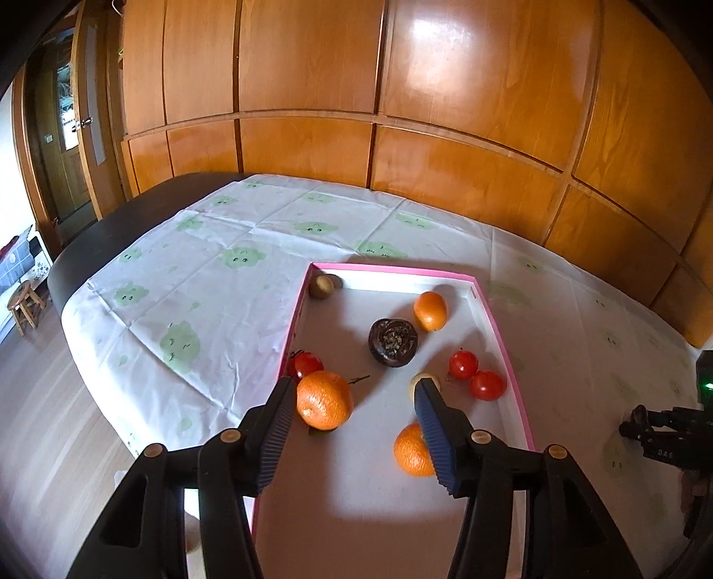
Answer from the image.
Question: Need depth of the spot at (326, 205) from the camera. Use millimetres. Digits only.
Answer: 452

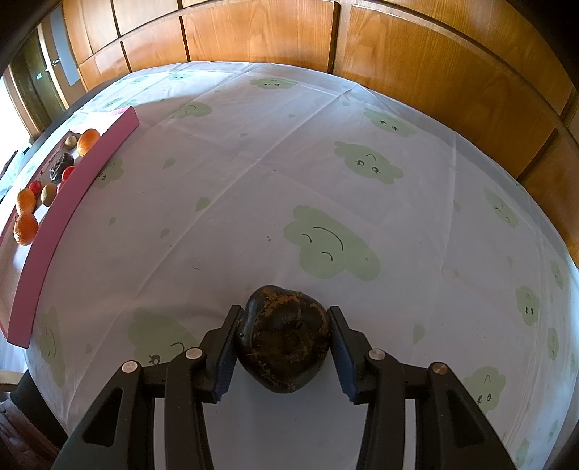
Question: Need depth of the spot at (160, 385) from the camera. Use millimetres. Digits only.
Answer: 62

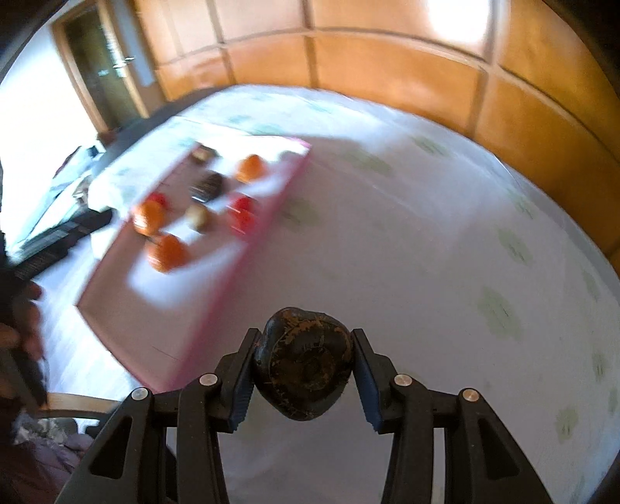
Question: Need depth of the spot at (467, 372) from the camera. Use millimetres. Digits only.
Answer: 149

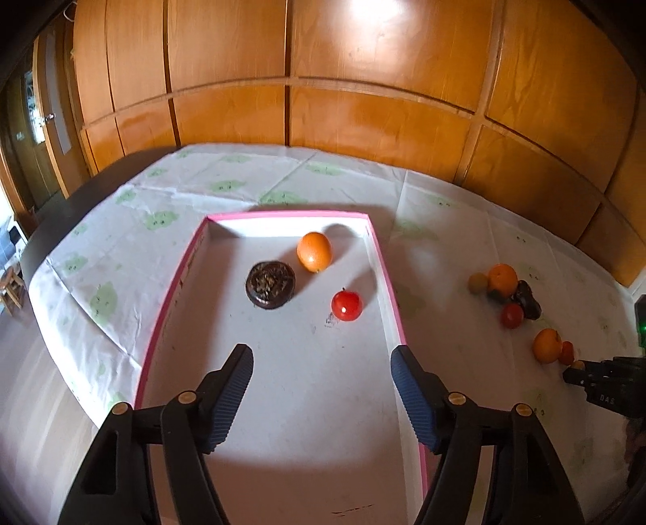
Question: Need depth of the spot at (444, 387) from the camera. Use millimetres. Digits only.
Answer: 77

